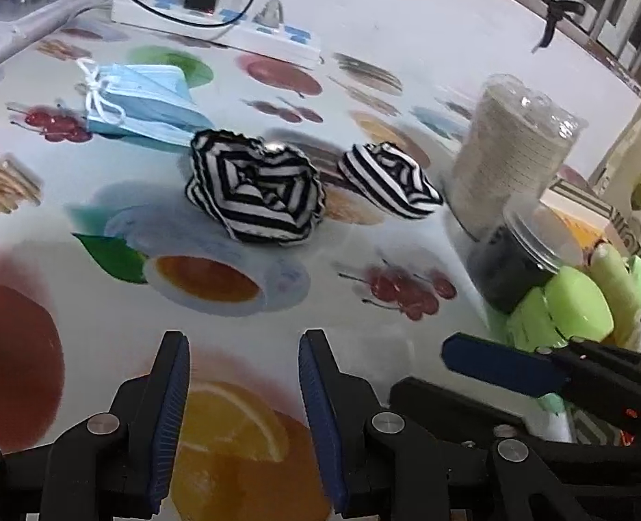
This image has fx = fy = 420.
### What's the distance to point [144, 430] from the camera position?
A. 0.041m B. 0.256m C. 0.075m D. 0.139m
C

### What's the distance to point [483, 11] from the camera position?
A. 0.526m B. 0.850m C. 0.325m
A

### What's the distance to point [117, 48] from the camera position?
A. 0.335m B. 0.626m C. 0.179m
A

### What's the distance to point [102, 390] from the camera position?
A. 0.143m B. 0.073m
A

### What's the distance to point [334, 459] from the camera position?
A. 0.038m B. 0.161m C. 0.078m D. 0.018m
C

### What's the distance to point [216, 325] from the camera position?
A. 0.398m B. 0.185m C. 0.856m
B

